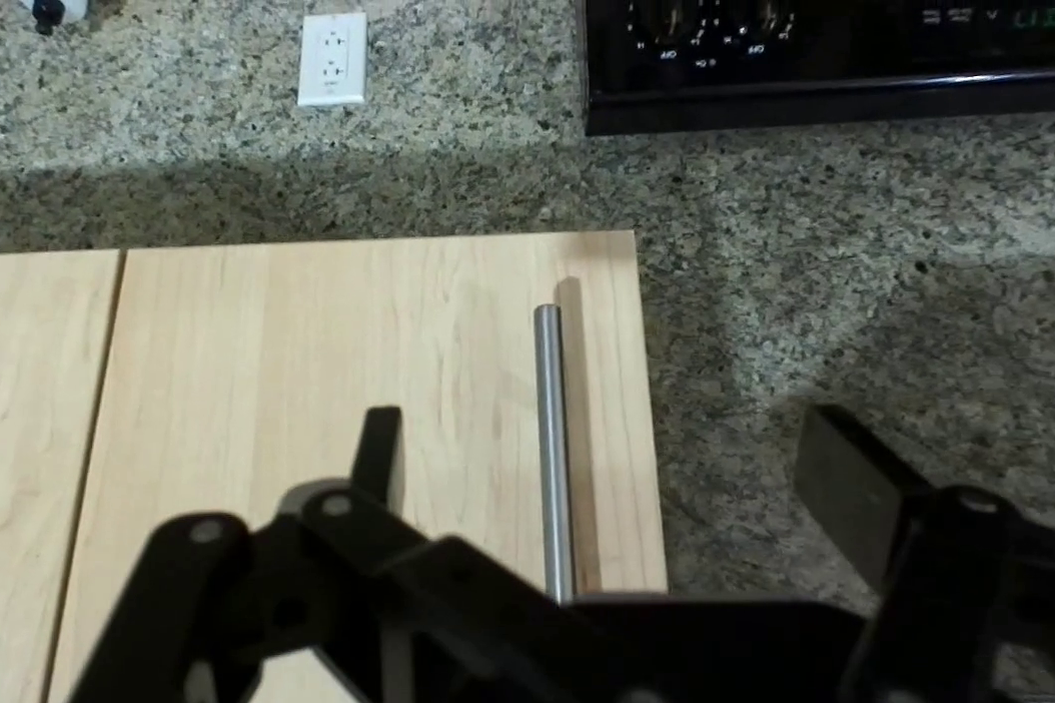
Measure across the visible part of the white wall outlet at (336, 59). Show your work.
Actual size ≈ 7.0 cm
Edge pixels: (299, 59), (365, 59)
Size in the image = 365 − 299 = 66 px
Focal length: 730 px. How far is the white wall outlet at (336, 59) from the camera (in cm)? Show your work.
Depth = focal length × actual size ÷ size in the image = 730 × 7.0 ÷ 66 = 77.4 cm
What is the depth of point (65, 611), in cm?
30.5
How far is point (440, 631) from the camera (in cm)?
8.5
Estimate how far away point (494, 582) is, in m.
0.090
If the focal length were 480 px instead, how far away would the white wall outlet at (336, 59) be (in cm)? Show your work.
Depth = focal length × actual size ÷ size in the image = 480 × 7.0 ÷ 66 = 50.9 cm
